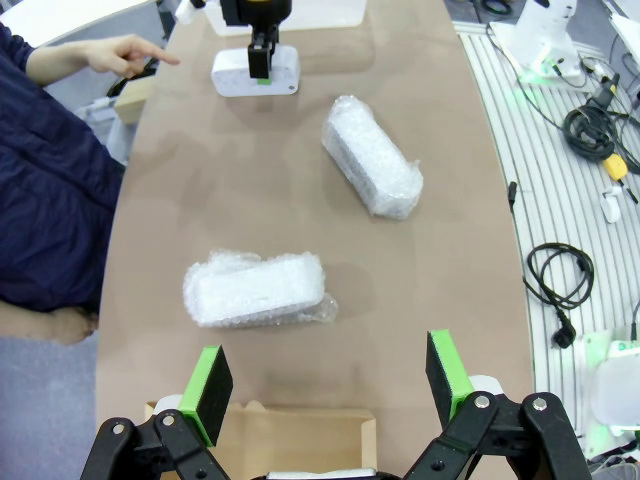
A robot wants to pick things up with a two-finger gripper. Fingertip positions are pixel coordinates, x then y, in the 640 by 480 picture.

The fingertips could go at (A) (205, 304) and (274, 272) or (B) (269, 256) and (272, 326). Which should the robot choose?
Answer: B

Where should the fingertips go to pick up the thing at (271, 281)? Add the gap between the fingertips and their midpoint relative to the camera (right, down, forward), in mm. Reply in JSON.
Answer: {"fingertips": [[254, 330], [256, 257]], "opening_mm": 85, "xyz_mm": [-77, 54, 405]}

